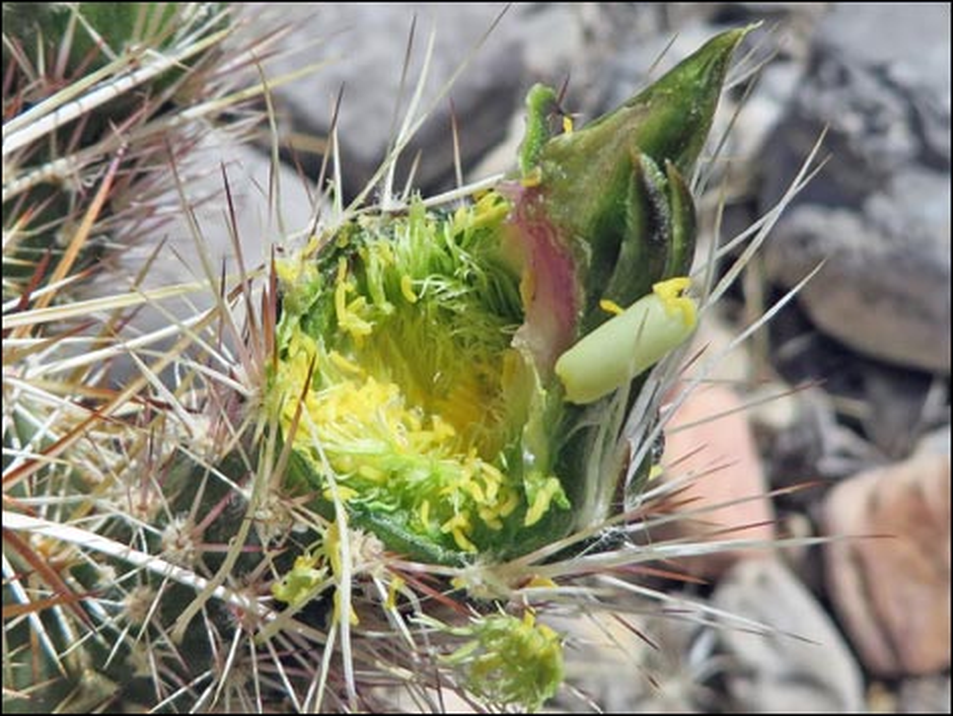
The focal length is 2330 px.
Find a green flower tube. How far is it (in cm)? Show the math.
Pixel: (493, 331)
Edges: (327, 518), (741, 31)
Size in the image = √((741 - 327)² + (518 - 31)²) = 639 px
Physical size ≈ 4.6 cm
Distance = focal length × physical size / size in the image = 2330 × 4.6 / 639 = 16.8 cm
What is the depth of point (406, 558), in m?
0.169
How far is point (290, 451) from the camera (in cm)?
17.0
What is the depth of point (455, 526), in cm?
16.6
